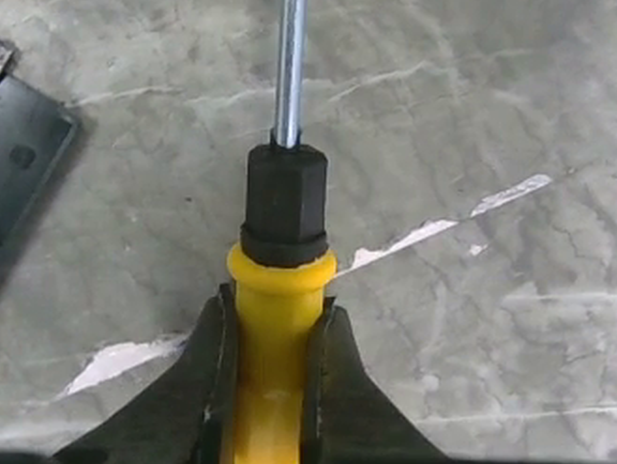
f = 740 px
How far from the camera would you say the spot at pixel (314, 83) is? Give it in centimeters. 14.3
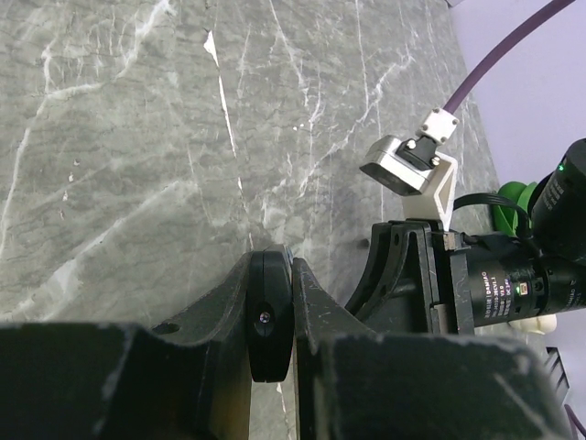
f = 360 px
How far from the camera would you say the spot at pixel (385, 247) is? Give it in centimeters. 25.1
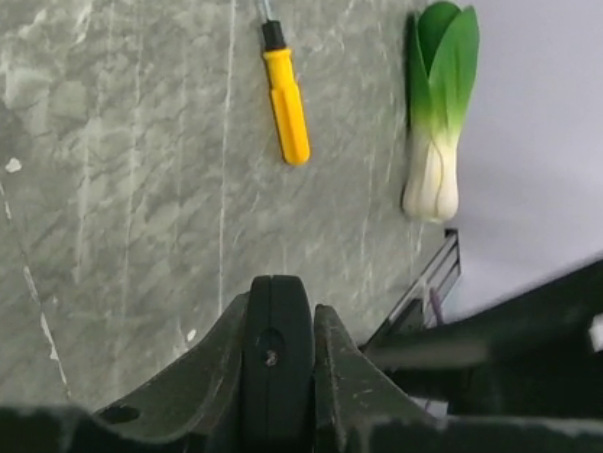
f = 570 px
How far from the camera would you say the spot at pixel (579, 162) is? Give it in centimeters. 70.7
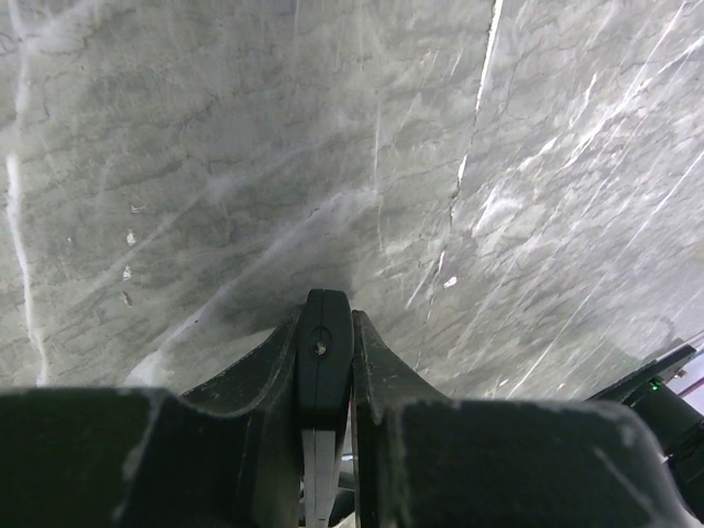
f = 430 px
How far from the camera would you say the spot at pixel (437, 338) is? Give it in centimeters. 20.9
